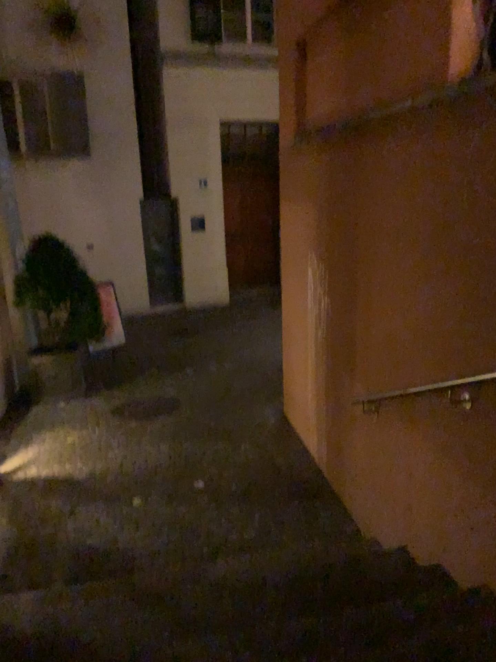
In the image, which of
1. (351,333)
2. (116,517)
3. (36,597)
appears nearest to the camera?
(36,597)

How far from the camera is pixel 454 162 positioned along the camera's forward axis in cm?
213

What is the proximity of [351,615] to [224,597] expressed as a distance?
67 cm

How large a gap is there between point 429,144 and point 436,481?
4.74 ft

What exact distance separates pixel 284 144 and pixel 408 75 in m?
1.85

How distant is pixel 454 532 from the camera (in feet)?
7.48

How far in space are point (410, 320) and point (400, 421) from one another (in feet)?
1.73

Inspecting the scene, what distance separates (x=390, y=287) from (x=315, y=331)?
1.21 m

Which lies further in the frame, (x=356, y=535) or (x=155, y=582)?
(x=356, y=535)

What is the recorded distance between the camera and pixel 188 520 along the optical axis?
370 centimetres

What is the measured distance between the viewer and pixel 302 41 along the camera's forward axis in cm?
414

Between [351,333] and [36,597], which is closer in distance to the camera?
[36,597]

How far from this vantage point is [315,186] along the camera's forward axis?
3.77 m

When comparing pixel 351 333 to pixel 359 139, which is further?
pixel 351 333

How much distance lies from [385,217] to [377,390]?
0.92 m

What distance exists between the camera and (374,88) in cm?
295

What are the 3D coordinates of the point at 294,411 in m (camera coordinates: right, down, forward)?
(0.41, 0.75, 4.75)

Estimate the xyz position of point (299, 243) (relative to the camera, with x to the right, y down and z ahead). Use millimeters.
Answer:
(402, -614, 4199)

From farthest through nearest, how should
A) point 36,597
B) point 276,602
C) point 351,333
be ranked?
point 351,333
point 36,597
point 276,602

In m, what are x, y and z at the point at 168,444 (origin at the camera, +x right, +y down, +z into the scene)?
(-0.70, 1.07, 4.87)

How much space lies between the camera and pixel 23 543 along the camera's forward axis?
139 inches

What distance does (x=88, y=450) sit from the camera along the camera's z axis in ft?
15.7

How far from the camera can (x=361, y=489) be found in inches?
130
